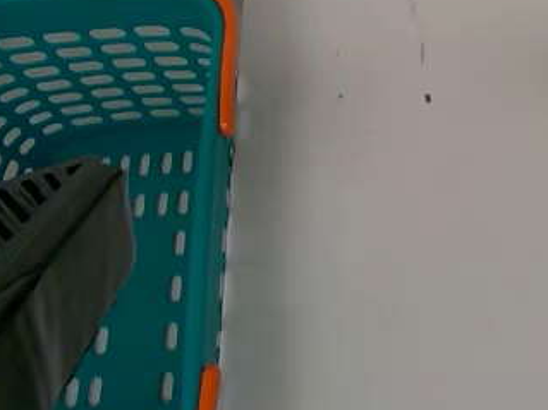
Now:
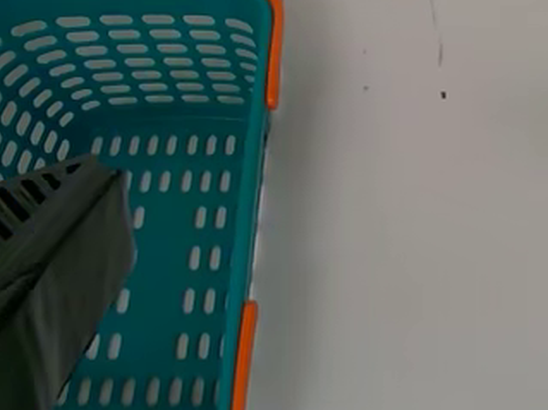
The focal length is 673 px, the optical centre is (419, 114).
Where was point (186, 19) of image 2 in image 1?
[138, 31]
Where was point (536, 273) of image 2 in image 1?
[544, 298]
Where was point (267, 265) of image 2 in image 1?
[239, 307]
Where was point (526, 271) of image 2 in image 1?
[532, 297]
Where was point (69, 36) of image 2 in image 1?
[14, 59]
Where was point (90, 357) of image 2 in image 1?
[69, 404]
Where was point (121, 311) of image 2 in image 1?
[100, 351]
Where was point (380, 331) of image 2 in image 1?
[369, 377]
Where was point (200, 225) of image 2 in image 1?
[179, 251]
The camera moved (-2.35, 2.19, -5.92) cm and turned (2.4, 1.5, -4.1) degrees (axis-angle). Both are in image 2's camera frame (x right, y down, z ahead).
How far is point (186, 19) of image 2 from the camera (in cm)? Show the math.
In image 1: (138, 31)
Lens distortion: small
With the camera's turn undone = (138, 31) rotated by (-2.4, -1.5, 4.1) degrees = (124, 38)
Disparity in x = 124 − 186 = -62 px
Pixels from centre = 124 − 419 = -295 px
Depth = (focal length × move right − pixels from centre × move ahead) / disparity = (673 × (-2.35) − (-295) × (-5.92)) / (-62) = (-1581.55 − 1746.4) / (-62) = -3327.95 / (-62) = 53.7 cm
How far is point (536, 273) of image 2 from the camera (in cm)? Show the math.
In image 1: (544, 298)
Lens distortion: small
With the camera's turn undone = (544, 298) rotated by (-2.4, -1.5, 4.1) degrees = (513, 336)
Disparity in y = 336 − 273 = 63 px
Pixels from centre = 336 − 114 = 222 px
Depth = (focal length × move down − pixels from centre × move ahead) / disparity = (673 × 2.19 − 222 × (-5.92)) / 63 = (1473.87 − (-1314.24)) / 63 = 2788.11 / 63 = 44.3 cm
